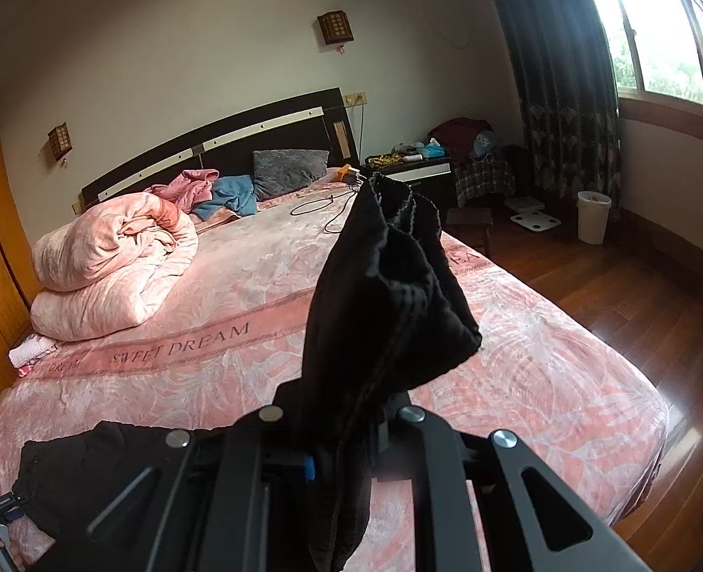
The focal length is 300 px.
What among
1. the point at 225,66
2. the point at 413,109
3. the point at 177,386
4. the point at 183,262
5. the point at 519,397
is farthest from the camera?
the point at 413,109

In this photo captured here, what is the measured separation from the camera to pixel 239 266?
89.5 centimetres

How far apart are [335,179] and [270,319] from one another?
117.4 centimetres

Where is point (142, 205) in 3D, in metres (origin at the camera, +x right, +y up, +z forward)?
(-0.677, 0.261, 0.787)

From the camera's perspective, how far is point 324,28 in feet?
4.797

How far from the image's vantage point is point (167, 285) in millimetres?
851

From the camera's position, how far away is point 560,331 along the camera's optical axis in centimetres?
41.1

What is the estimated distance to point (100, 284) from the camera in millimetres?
680

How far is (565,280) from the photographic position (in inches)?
47.31

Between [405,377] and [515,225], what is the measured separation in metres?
2.060

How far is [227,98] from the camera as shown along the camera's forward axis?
1547mm

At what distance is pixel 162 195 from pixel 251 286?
48.64 inches

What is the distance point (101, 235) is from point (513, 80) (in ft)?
9.391

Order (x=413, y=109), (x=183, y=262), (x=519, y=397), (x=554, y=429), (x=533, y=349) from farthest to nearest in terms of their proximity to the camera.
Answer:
1. (x=413, y=109)
2. (x=183, y=262)
3. (x=533, y=349)
4. (x=519, y=397)
5. (x=554, y=429)

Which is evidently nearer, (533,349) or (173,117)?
(533,349)

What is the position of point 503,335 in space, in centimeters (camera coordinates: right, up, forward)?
(24.3, -7.9, 43.6)

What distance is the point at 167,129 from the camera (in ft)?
4.981

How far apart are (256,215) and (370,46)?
144.0 cm

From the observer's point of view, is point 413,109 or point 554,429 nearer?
point 554,429

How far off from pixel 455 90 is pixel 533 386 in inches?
89.47

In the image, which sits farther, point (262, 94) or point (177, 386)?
point (262, 94)

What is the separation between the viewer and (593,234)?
136.4 centimetres

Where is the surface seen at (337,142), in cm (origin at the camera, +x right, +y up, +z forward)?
(-8.6, 92.6, 180.3)
